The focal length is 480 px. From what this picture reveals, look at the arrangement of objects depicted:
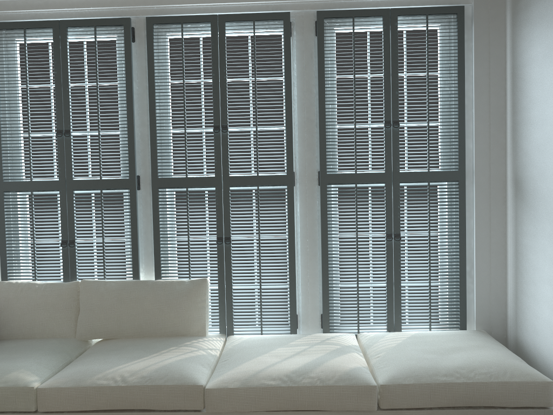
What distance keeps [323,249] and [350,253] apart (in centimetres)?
17

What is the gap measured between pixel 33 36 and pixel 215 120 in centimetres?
121

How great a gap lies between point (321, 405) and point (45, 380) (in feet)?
4.33

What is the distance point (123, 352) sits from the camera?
8.39ft

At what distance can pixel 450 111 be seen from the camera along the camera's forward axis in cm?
284

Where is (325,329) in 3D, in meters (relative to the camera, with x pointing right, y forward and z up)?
(0.30, 2.91, -0.74)

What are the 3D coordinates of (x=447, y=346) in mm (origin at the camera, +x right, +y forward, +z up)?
(896, 2511, -729)

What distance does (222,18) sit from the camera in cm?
285

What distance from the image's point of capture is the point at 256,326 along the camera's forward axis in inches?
115

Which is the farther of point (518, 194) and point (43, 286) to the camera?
point (43, 286)

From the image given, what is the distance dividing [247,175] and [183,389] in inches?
49.7

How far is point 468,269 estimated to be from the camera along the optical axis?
292 cm

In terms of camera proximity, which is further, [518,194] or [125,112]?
[125,112]

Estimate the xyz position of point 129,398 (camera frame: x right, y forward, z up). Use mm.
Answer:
(-670, 2188, -872)

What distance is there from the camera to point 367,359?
252 centimetres

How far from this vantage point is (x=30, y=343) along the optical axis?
8.92 feet

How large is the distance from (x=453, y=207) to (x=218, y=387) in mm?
1744

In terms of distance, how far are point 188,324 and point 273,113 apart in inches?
52.7

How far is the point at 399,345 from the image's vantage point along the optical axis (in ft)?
8.46

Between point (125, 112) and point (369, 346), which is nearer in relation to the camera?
point (369, 346)

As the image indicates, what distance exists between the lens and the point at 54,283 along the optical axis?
290 centimetres
